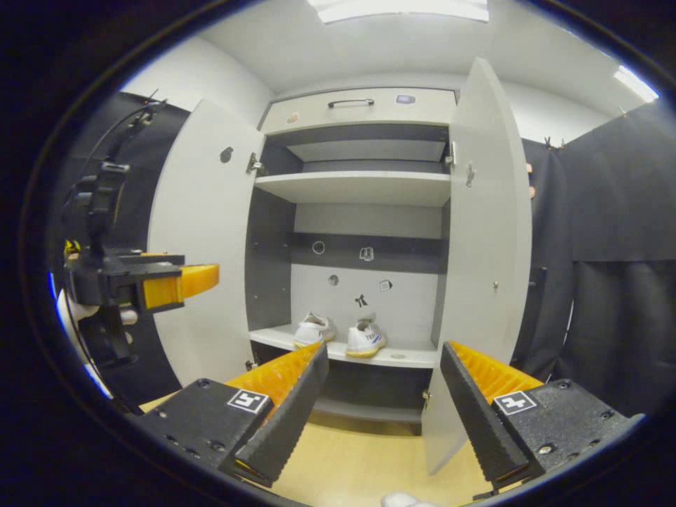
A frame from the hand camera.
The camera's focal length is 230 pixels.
### what is distance of pixel (392, 356) to the camera
a: 17.9 inches b: 35.8 inches c: 4.4 inches d: 8.9 inches
a

### What distance is the shoe cabinet near (360, 105) from the camera at?
a: 8.5 inches b: 17.1 inches
b

### Guess how far pixel (401, 327) is from the lens.
a: 26.1 inches b: 8.0 inches c: 11.9 inches d: 17.6 inches
a

### Say the depth of pixel (309, 188).
a: 12.4 inches b: 40.2 inches c: 22.3 inches
c

### Report the depth value at pixel (262, 379).
a: 1.0 inches b: 2.0 inches c: 0.5 inches d: 3.9 inches
d

### I'm wondering how far pixel (254, 211) is from the shoe cabinet near (360, 105).
a: 29.4 inches b: 15.7 inches
b

### the depth at pixel (254, 211)?
a: 5.2 inches b: 21.9 inches c: 10.6 inches d: 44.9 inches
b

### From the camera, how far is pixel (238, 135)?
a: 29.5 inches b: 16.5 inches c: 52.6 inches
b

